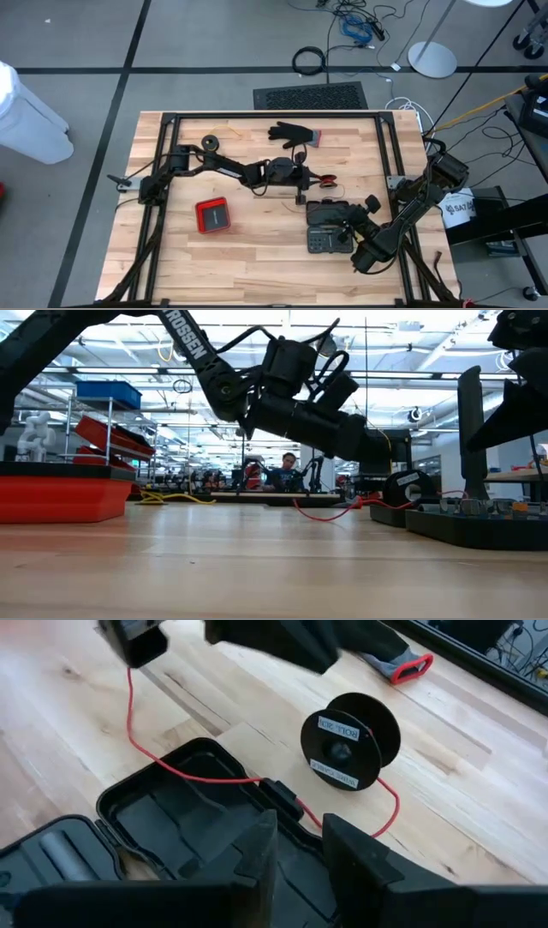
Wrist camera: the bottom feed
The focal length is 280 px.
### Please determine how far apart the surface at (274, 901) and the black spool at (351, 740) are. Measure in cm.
It comes to 12cm.

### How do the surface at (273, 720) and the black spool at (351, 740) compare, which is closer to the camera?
The black spool at (351, 740) is nearer.

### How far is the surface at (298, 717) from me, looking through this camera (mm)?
The camera is 271mm from the surface at (298, 717).

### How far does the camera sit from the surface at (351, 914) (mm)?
I'd estimate 77mm.

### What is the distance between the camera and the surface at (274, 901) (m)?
I'd estimate 0.17m.

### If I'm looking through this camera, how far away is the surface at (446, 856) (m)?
About 0.21m from the camera.

